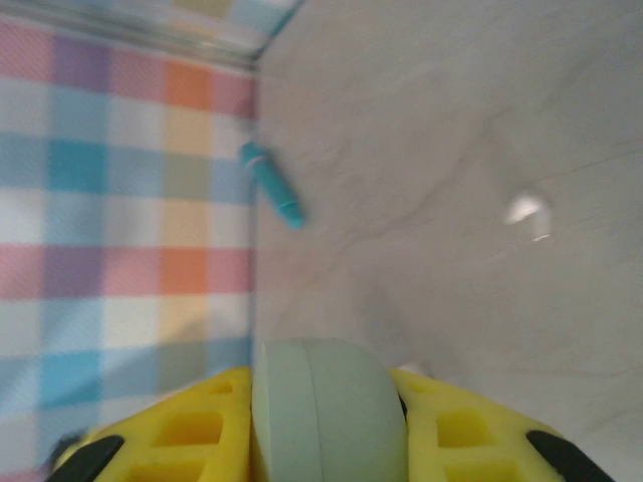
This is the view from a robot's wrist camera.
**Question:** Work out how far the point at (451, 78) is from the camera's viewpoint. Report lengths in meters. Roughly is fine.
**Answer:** Approx. 0.32m.

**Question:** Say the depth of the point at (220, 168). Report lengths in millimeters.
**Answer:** Approx. 772mm.

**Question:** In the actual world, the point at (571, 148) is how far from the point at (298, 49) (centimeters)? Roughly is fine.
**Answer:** Approx. 46cm.

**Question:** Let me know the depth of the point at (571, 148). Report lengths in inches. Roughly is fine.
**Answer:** Approx. 9in.

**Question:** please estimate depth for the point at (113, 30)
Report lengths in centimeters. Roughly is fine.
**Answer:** Approx. 67cm.

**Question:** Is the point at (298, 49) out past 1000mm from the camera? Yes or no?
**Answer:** No.

